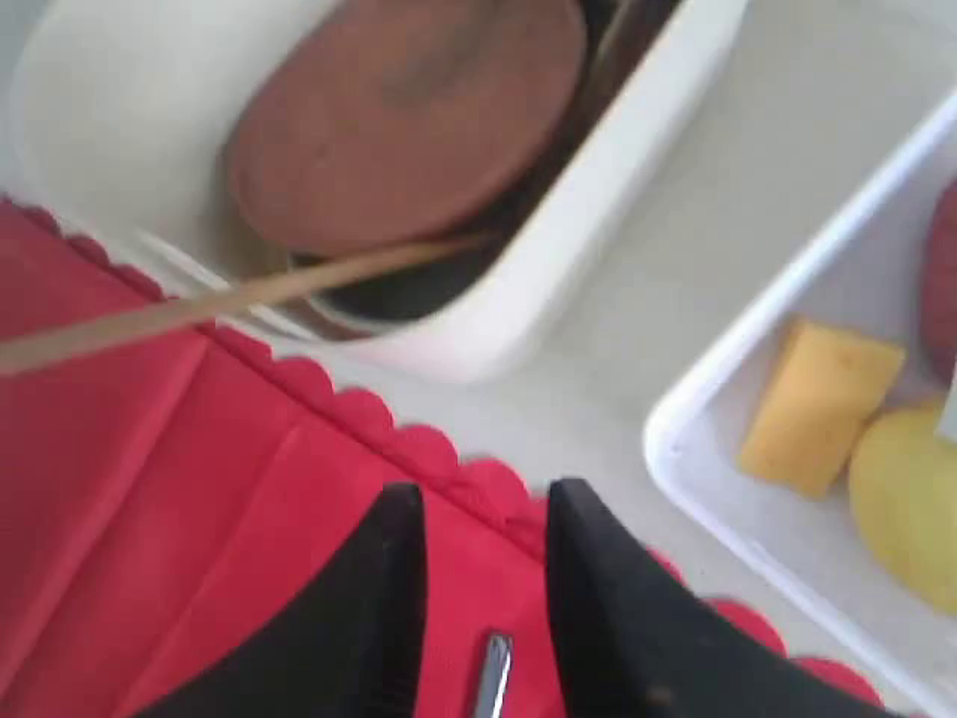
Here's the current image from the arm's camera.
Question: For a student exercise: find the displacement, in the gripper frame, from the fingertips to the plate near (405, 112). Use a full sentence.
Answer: Reaching the plate near (405, 112) means the fingers travel 2.5 cm left, 5.3 cm up and 18.6 cm forward.

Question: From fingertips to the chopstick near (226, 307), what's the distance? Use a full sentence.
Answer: The straight-line distance between the gripper tips and the chopstick near (226, 307) is 10.5 cm.

